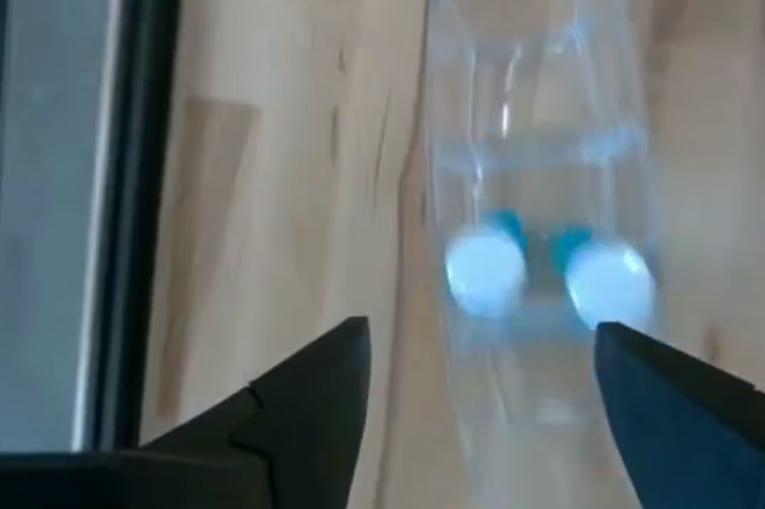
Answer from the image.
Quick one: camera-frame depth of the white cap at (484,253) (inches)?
7.5 inches.

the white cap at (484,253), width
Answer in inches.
1.1 inches.

